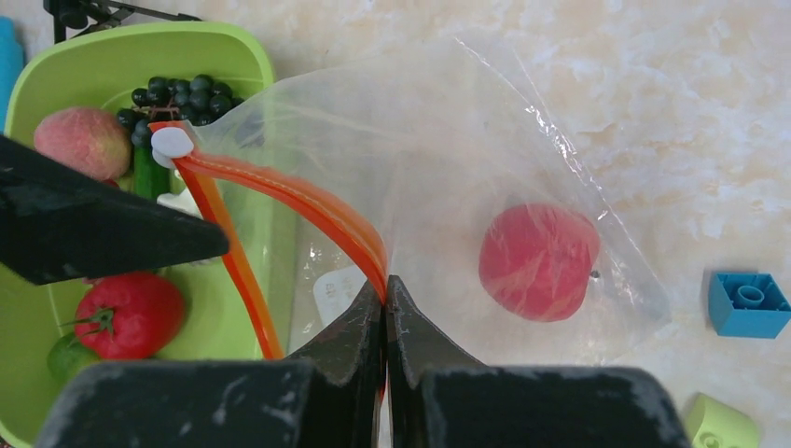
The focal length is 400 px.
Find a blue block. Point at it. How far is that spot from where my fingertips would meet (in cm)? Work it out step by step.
Where the fingertips would meet: at (385, 282), depth: about 14.9 cm
Blue block: at (748, 303), depth: about 25.6 cm
Ahead = object depth - fingertip depth = 25.6 - 14.9 = 10.7 cm
Right of the fingertips: about 23.1 cm
Down from the fingertips: about 2.9 cm
Straight-line distance = sqrt(ahead^2 + right^2 + down^2) = sqrt(10.7^2 + 23.1^2 + 2.9^2) = 25.6 cm
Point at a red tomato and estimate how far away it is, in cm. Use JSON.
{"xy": [130, 310], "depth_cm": 33.4}
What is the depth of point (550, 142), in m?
0.315
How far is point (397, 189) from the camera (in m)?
0.344
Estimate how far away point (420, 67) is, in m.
0.347
